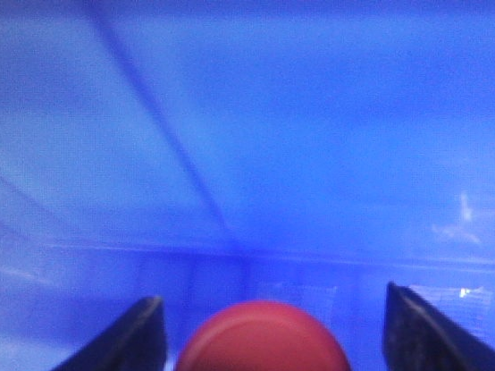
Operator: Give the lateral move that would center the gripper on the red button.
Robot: 0.003m left
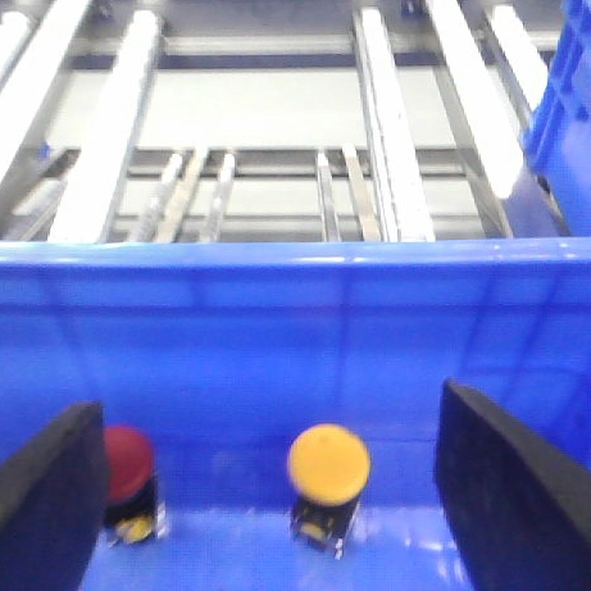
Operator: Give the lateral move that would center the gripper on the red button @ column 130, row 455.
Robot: 0.064m left
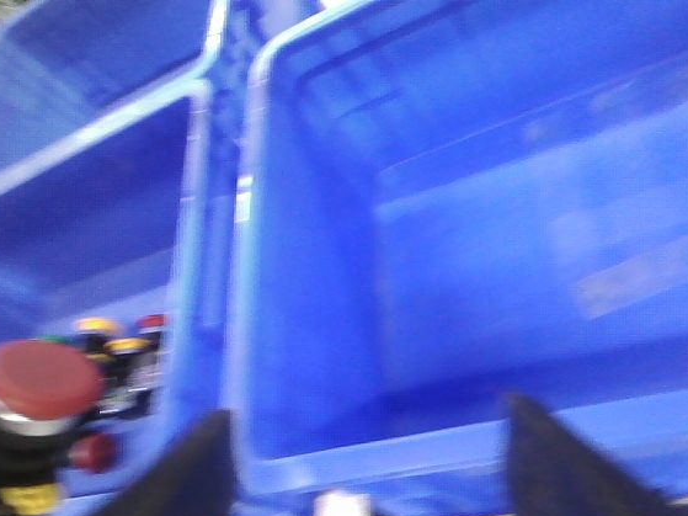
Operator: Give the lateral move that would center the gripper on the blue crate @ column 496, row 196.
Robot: 0.108m right
